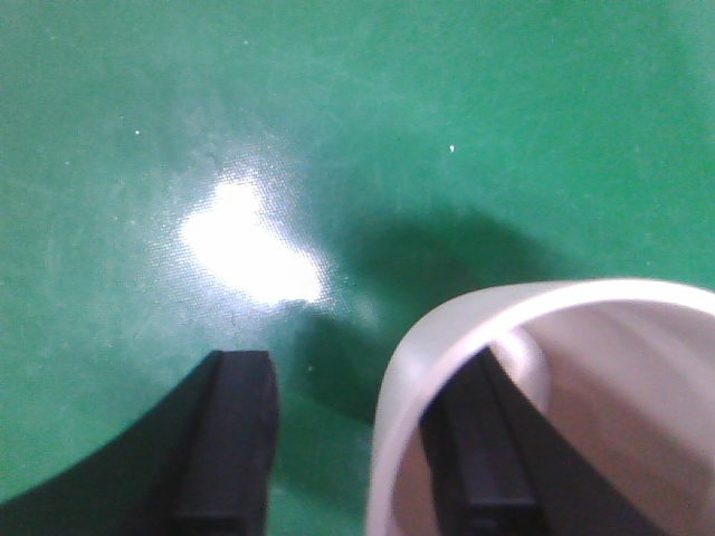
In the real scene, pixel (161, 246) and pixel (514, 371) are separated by 123 mm, point to point.
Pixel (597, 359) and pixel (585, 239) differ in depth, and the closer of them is pixel (597, 359).
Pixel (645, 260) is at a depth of 187 mm.
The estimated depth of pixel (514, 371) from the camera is 168 mm.
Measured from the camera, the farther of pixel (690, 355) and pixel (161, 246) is pixel (161, 246).
